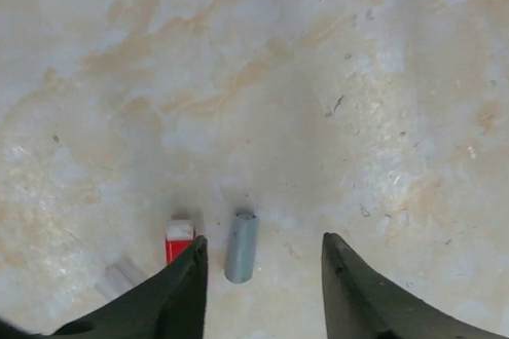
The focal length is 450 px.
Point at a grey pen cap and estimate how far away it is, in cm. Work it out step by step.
Location: (244, 227)
Edges: (237, 283), (246, 212)
Span in the image = √((246 − 237)² + (283 − 212)²) = 72 px
True span ≈ 3.4 cm
Distance from the camera = focal length × true span / span in the image = 450 × 3.4 / 72 = 21.2 cm
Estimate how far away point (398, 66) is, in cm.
19.6
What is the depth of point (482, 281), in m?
0.227
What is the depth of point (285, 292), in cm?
21.5
